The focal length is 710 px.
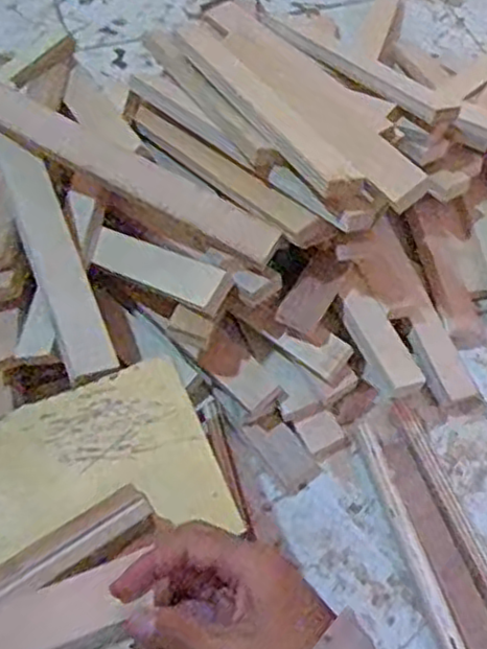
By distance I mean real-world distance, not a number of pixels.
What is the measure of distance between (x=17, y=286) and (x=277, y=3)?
65.0 centimetres

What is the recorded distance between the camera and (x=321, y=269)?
0.693 metres

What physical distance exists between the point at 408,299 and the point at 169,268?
0.810 feet

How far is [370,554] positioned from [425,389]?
17.5cm

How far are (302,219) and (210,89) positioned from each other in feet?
0.639

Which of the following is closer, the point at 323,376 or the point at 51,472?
the point at 51,472

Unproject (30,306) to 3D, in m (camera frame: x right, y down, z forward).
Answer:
(-0.196, -0.019, 0.700)

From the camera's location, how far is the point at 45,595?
0.520 m

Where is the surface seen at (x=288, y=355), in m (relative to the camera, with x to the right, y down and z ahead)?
(0.046, 0.029, 0.693)

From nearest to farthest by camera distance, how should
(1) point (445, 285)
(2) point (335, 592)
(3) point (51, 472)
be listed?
(3) point (51, 472) < (2) point (335, 592) < (1) point (445, 285)

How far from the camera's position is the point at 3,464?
1.934 feet

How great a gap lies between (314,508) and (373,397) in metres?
0.130

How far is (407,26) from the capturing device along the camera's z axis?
103.9 centimetres

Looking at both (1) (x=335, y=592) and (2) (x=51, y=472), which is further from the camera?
(1) (x=335, y=592)

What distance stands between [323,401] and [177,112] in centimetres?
34.9

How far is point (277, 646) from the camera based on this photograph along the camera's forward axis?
346 mm

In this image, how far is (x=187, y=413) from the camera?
604 millimetres

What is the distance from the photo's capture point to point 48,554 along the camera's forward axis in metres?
0.526

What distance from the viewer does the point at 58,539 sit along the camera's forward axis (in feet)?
1.750

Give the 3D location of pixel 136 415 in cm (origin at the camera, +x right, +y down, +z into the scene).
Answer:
(-8.4, 7.2, 60.4)

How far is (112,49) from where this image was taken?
1.034 m

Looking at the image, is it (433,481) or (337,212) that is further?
(433,481)

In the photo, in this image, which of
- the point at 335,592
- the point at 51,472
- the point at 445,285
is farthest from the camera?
the point at 445,285
